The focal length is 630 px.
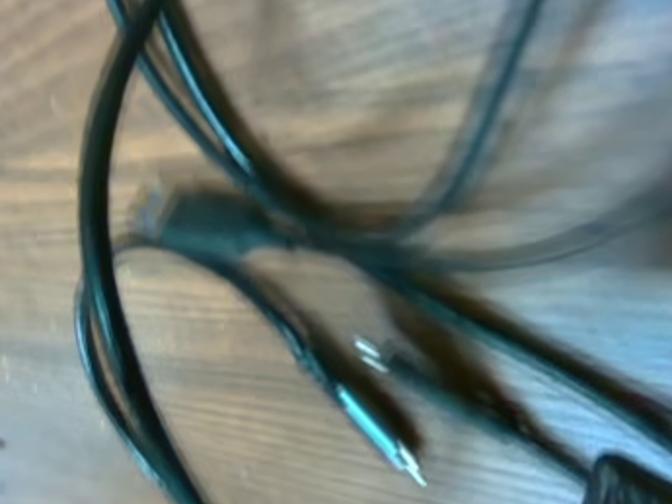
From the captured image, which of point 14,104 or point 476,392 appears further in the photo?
point 14,104

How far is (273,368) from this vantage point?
0.584 feet

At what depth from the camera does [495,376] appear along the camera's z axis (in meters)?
0.14

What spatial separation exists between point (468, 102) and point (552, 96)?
0.01 meters

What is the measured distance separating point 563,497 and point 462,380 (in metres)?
0.03

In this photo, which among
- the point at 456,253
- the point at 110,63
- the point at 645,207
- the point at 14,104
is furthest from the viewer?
the point at 14,104

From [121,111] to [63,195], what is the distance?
45 millimetres

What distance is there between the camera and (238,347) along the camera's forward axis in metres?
0.18

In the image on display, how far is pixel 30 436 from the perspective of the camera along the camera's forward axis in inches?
11.11

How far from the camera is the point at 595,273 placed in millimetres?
122

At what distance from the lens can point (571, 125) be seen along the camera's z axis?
11.4 centimetres

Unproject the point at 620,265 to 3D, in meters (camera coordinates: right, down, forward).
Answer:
(0.051, 0.002, 0.120)

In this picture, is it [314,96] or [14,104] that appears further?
[14,104]

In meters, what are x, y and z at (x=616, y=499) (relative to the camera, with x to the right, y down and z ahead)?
(0.038, 0.034, 0.089)

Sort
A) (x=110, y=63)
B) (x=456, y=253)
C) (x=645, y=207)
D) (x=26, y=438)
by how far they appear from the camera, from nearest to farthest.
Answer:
(x=645, y=207)
(x=456, y=253)
(x=110, y=63)
(x=26, y=438)

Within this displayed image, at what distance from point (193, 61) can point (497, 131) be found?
0.241 feet

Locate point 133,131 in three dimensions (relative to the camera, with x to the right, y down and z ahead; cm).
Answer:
(-5.5, -3.3, 16.8)

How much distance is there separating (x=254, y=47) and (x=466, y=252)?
64 millimetres

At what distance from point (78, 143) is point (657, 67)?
0.15 metres

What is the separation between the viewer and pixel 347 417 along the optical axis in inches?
6.72

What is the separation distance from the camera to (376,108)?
13.0 cm

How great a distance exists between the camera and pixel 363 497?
18.1 cm

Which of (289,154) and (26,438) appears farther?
(26,438)
